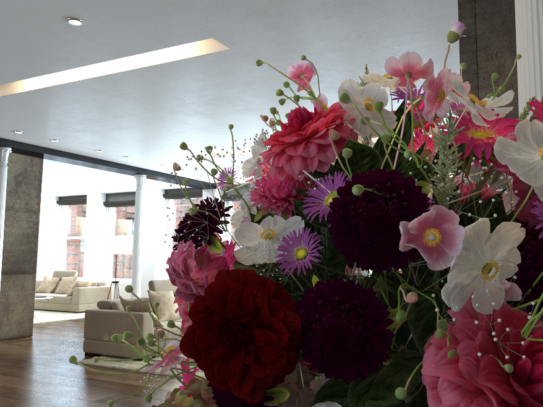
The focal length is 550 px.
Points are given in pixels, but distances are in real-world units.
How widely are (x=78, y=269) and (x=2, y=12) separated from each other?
40.1 feet

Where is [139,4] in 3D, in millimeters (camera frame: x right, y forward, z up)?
(-912, 3790, 1374)

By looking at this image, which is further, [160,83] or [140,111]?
[140,111]

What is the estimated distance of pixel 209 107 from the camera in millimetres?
6364

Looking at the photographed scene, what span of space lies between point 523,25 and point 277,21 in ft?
7.48

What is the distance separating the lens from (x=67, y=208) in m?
15.8

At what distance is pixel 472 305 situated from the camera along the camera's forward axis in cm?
36

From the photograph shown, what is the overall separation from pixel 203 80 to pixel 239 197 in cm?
741

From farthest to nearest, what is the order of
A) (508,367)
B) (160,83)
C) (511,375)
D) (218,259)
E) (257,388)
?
(160,83) → (218,259) → (257,388) → (511,375) → (508,367)

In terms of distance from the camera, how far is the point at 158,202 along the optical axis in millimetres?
13721

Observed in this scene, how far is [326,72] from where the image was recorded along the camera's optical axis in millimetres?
5087

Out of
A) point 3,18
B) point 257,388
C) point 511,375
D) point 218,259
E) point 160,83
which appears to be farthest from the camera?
point 160,83

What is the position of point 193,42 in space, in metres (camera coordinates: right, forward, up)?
(-0.68, 4.78, 1.41)

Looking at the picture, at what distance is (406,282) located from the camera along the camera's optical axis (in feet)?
1.85

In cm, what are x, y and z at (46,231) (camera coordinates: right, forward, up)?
(-629, 1555, -78)

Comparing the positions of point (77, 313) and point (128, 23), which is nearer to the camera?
point (128, 23)

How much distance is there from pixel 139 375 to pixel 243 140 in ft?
11.9

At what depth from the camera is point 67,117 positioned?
22.6 ft

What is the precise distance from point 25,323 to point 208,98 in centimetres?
528

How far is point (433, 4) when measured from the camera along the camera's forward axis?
3.70 metres

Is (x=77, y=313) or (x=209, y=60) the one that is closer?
(x=209, y=60)

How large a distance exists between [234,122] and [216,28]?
2870 mm

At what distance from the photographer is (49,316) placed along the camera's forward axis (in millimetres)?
11900
